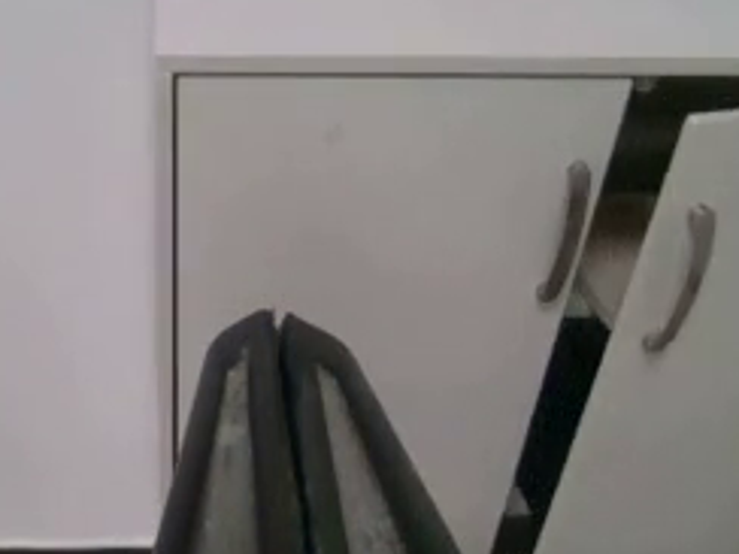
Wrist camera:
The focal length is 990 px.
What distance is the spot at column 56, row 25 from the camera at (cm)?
75.4

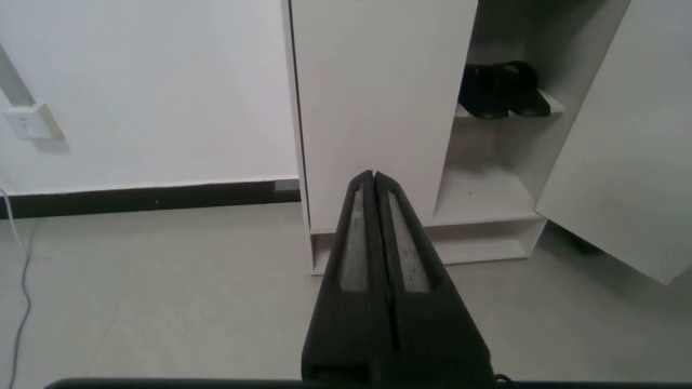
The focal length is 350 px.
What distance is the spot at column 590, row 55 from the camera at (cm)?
56.7

